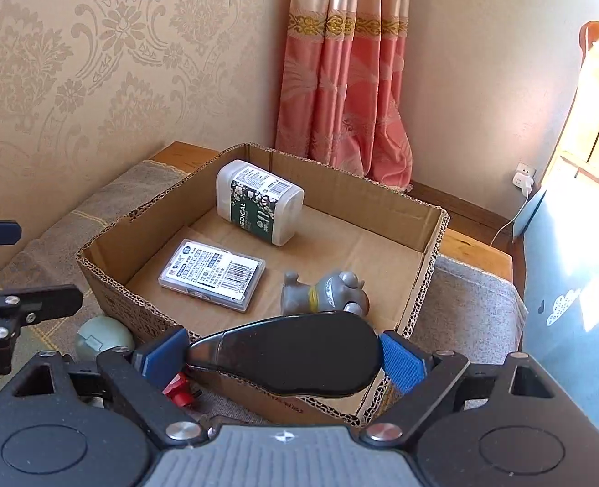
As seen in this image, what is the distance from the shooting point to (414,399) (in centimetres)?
6.6

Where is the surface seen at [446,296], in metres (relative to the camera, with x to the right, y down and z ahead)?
(0.159, 0.056, 0.339)

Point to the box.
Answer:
(428, 233)

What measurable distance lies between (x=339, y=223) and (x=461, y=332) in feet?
0.600

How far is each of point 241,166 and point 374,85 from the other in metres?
0.751

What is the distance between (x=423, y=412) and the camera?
0.060 meters

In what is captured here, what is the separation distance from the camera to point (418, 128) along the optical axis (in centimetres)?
127.5

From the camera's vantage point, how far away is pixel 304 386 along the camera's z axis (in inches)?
4.55

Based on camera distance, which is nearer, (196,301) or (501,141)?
(196,301)

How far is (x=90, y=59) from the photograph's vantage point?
0.331 m

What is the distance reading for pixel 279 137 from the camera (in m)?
0.935

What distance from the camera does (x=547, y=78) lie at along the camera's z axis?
0.908m

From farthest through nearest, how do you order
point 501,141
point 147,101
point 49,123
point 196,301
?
1. point 501,141
2. point 147,101
3. point 49,123
4. point 196,301

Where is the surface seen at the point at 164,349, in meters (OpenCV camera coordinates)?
(-0.046, 0.036, 0.105)

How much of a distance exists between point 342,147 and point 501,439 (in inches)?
41.53

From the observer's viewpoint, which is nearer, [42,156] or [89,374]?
[89,374]

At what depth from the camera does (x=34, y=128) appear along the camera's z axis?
0.979ft

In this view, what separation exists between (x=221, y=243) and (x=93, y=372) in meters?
0.278
